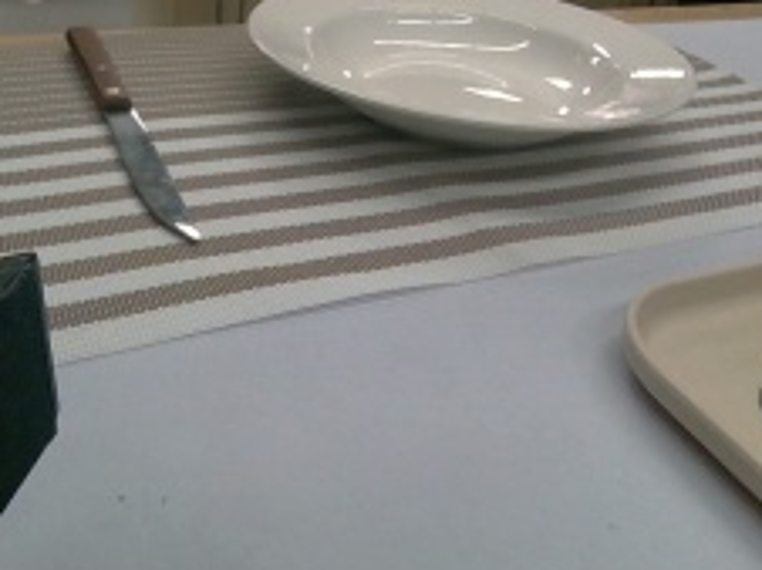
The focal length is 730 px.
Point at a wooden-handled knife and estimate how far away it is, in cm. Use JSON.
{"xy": [133, 136], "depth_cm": 30.3}
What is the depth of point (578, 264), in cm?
25.9
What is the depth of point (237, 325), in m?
0.22
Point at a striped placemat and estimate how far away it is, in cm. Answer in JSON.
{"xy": [345, 210], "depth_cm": 27.5}
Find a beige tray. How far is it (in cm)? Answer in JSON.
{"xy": [713, 335], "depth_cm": 22.7}
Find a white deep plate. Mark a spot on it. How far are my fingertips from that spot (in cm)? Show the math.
Where the fingertips would meet: pixel (399, 280), depth ≈ 11.2 cm
White deep plate: pixel (470, 52), depth ≈ 40.5 cm
Forward = object depth − fingertip depth = 40.5 − 11.2 = 29.3 cm
Right of the fingertips ≈ 6.6 cm
Down from the fingertips ≈ -12.1 cm
Distance = √(forward² + right² + down²) = √(29.3² + 6.6² + (-12.1)²) = 32.4 cm
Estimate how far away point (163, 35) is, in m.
0.43
